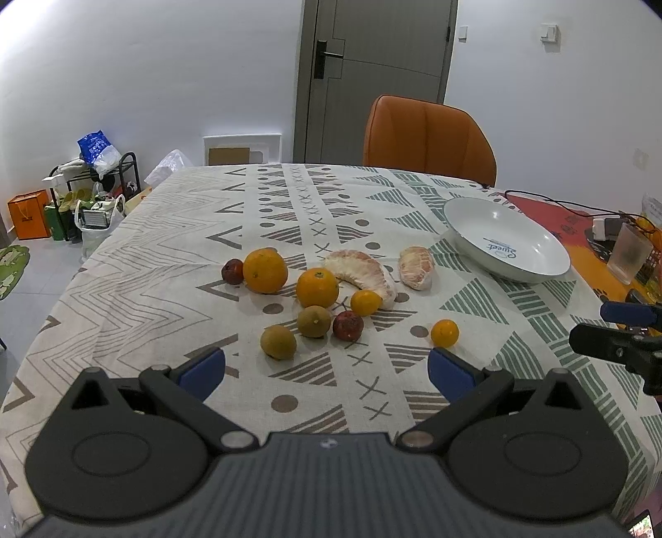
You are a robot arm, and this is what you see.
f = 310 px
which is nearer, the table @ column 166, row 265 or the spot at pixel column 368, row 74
The table @ column 166, row 265 sits closer.
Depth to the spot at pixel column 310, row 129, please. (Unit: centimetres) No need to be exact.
Maybe 165 cm.
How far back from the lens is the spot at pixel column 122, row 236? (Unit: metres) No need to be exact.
That's 0.35 m.
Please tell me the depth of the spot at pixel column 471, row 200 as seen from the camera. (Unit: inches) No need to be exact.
Estimated at 18 in.
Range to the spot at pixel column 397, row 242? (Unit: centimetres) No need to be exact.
Estimated at 38 cm.
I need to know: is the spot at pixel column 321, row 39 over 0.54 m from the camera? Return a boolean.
True
